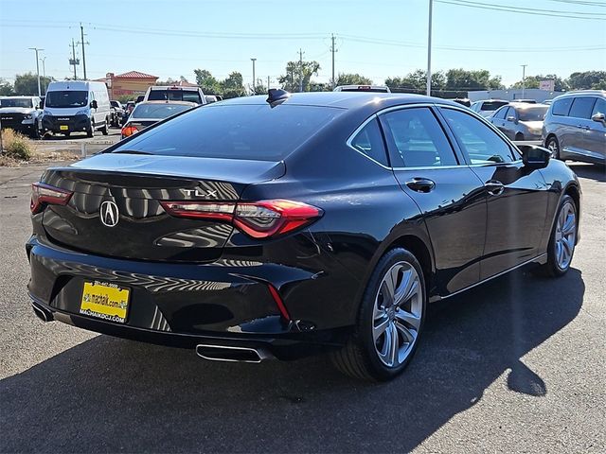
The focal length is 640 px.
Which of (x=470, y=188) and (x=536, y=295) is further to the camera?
(x=536, y=295)

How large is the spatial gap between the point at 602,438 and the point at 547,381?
0.63 meters

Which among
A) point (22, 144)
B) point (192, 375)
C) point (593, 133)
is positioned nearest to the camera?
point (192, 375)

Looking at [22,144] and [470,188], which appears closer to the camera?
[470,188]

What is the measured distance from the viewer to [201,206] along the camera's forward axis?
2.97 m

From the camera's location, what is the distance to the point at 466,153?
451 cm

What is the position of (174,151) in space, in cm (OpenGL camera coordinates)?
(-74, 43, -368)

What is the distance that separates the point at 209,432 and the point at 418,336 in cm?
145

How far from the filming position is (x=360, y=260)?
3281 millimetres

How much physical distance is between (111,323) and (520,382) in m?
2.26

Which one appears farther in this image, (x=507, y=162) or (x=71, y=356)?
(x=507, y=162)

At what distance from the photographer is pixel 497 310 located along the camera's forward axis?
16.0 ft

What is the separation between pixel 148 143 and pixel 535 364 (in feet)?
8.96

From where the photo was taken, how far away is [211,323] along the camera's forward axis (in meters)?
2.98

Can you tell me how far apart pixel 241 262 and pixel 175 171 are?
60 centimetres

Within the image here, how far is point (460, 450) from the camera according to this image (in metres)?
2.92

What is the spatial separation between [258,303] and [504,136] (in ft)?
10.2

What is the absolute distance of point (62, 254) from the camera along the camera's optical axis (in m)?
3.33

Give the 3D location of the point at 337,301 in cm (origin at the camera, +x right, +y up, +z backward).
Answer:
(17, -37, -319)

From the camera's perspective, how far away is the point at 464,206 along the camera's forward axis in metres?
4.19

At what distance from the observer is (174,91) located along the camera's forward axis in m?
19.3

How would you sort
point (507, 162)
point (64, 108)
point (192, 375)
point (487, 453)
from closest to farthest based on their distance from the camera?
1. point (487, 453)
2. point (192, 375)
3. point (507, 162)
4. point (64, 108)

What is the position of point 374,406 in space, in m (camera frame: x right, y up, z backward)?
(0.37, -0.93, -3.32)
